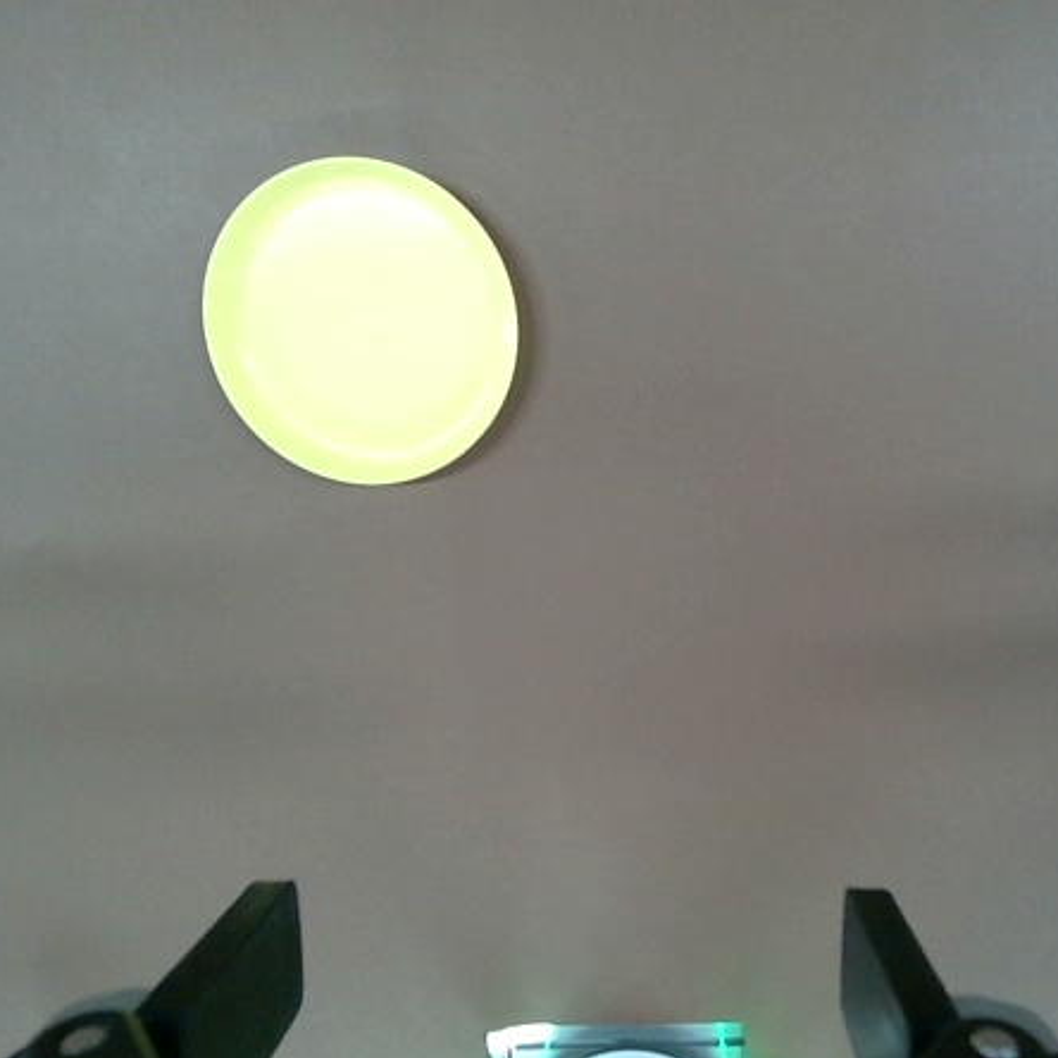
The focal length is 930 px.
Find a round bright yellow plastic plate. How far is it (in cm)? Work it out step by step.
Location: (358, 296)
Opposite edges: (359, 158), (359, 482)
Size in pixels = 482 − 158 = 324 px
Real size ≈ 18.5 cm
Distance = focal length × real size / size in pixels = 930 × 18.5 / 324 = 53.1 cm
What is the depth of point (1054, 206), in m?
0.52
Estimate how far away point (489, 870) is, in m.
0.66
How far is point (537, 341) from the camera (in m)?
0.55
